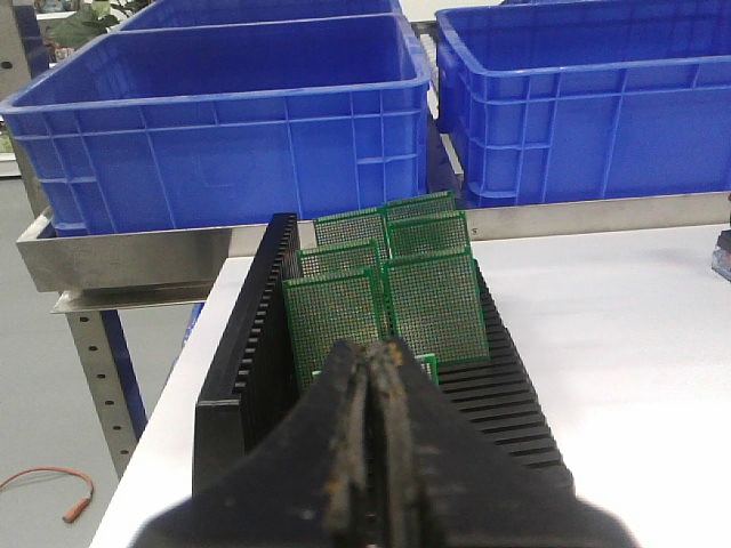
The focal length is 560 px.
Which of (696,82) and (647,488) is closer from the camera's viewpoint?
(647,488)

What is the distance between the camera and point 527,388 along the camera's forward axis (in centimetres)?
34.3

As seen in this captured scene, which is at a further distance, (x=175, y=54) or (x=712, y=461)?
(x=175, y=54)

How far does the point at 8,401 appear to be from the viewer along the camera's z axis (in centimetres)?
161.7

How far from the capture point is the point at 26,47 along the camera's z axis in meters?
0.664

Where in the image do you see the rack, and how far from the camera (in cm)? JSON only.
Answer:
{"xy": [239, 343], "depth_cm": 30.1}

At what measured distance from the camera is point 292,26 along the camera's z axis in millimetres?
795

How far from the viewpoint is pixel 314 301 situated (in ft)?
1.214

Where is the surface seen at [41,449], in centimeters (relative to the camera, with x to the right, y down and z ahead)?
(-82.1, 50.7, 142.7)

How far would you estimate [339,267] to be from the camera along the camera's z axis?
0.414m

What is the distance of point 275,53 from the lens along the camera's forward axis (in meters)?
0.813

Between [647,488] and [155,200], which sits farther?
[155,200]

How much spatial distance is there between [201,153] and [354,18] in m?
0.350

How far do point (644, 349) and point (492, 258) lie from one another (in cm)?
18.7

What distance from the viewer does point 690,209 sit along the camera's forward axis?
618mm

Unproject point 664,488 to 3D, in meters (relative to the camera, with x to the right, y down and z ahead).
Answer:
(0.164, 0.132, 0.311)

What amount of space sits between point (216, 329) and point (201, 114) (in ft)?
0.691

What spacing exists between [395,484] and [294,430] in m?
0.018
